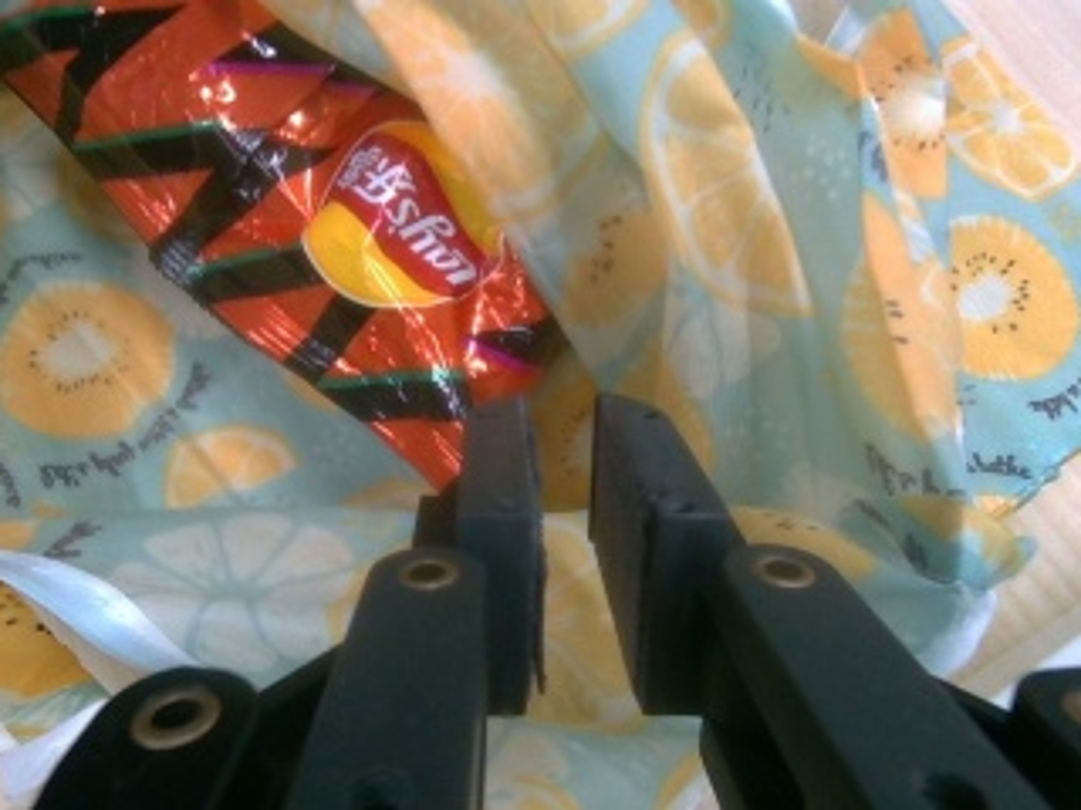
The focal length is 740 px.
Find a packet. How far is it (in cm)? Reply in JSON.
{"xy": [275, 173], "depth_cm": 16.8}
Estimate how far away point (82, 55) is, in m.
0.176
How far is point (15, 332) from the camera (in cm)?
18.8
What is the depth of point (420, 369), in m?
0.165
